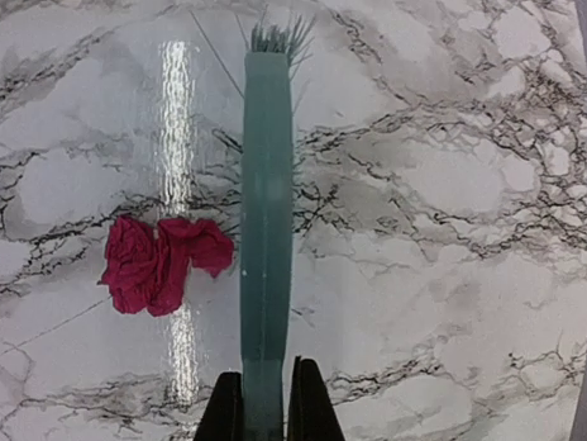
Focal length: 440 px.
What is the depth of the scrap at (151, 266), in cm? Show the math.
Actual size ≈ 6.7 cm
Opposite edges: (106, 264), (224, 270)
Size in the image = √((224 - 106)² + (270 - 264)²) = 118 px
Distance from the camera = focal length × actual size / size in the image = 440 × 6.7 / 118 = 25.0 cm
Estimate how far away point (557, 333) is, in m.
0.263
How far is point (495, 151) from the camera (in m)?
0.262
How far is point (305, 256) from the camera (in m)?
0.248
